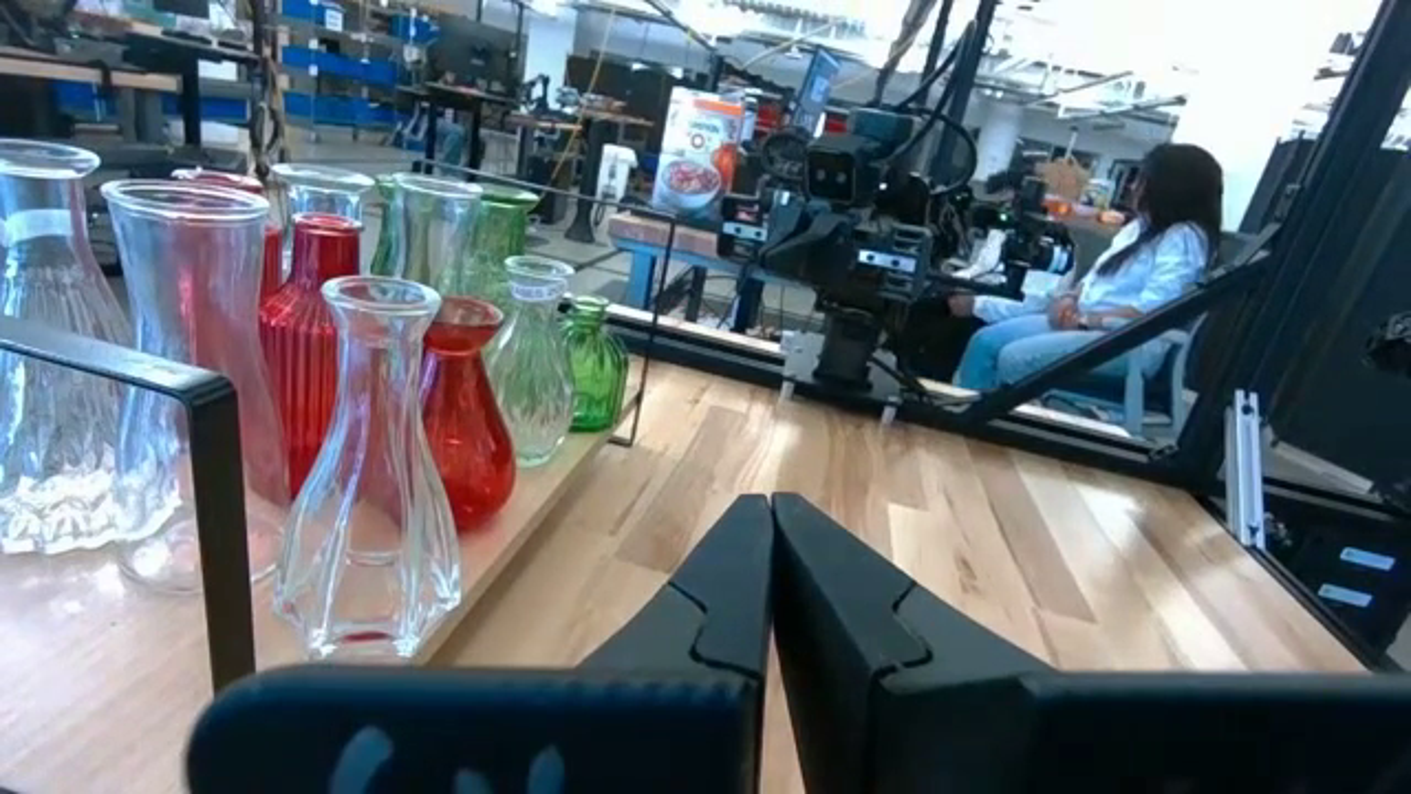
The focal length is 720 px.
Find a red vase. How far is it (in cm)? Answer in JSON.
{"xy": [468, 433], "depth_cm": 31.8}
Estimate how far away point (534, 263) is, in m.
0.390
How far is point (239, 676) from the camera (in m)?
0.161
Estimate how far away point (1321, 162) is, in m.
0.619
